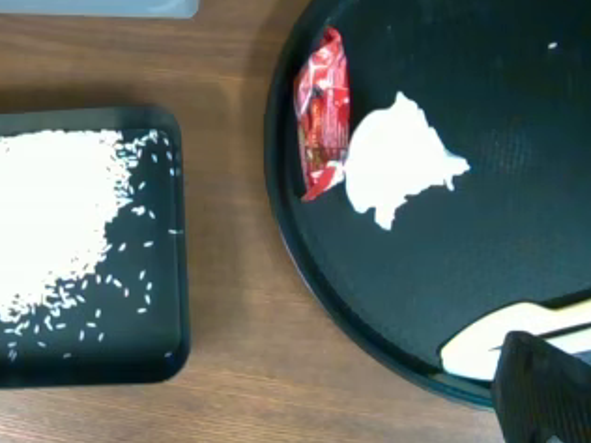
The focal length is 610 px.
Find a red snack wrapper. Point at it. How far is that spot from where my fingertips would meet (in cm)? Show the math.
Where the fingertips would meet: pixel (199, 367), depth ≈ 9.5 cm
Red snack wrapper: pixel (322, 83), depth ≈ 42.2 cm
Forward = object depth - fingertip depth = 42.2 - 9.5 = 32.7 cm
Right of the fingertips ≈ 8.2 cm
Down from the fingertips ≈ -8.2 cm
Total distance = √(forward² + right² + down²) = √(32.7² + 8.2² + (-8.2)²) = 34.7 cm
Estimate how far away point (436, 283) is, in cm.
42.9
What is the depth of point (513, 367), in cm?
9.1
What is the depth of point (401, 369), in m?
0.409
